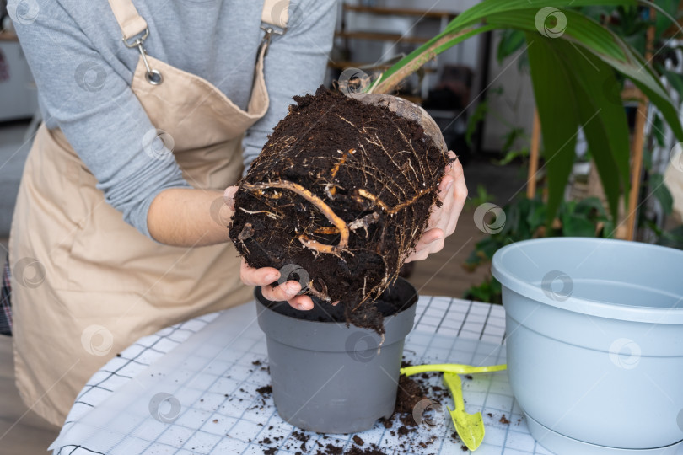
Q1. What would the metal apron buckle at (x=150, y=72) measure tip to tip? A rough figure will do.
A1. Roughly 0.06 m.

Q2. Would you mind estimating how wide the clump of soil is? A rough figure will do.
A2. Around 0.18 m across.

Q3. What distance is there between the metal apron buckle at (x=150, y=72) and the exposed root at (x=317, y=206)? A rough figure will do.
A3. It's about 0.38 m.

Q4. distance from camera to the clump of soil? A rough figure will do.
A4. About 0.78 m from the camera.

